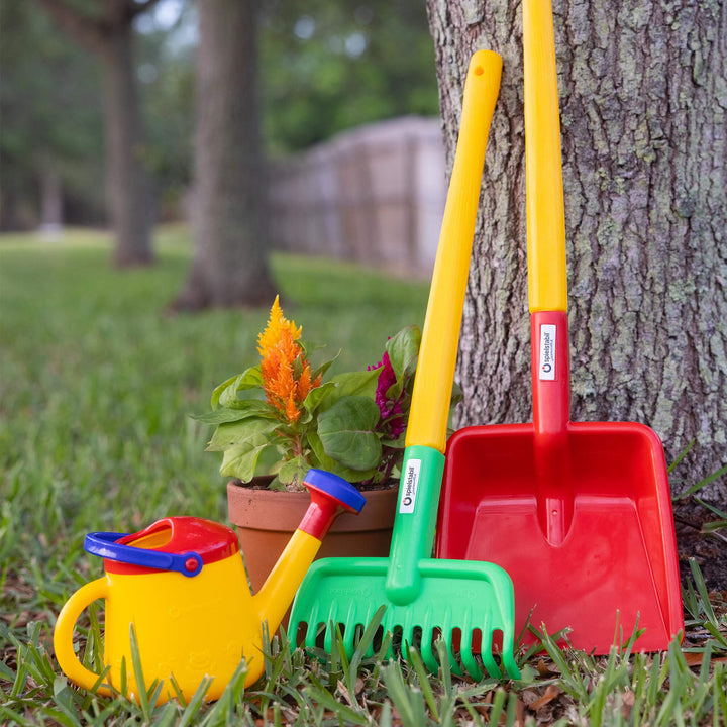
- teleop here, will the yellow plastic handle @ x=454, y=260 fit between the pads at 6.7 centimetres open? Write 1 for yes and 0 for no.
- 1
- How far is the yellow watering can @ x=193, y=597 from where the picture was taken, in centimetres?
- It's about 113.9 centimetres away.
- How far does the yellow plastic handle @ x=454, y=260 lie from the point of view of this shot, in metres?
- 1.294 metres.
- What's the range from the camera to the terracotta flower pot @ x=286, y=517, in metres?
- 1.250 metres, roughly.
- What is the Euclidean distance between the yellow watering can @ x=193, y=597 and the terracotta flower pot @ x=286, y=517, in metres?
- ~0.146 metres
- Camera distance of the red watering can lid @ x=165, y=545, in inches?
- It's 45.3 inches away.
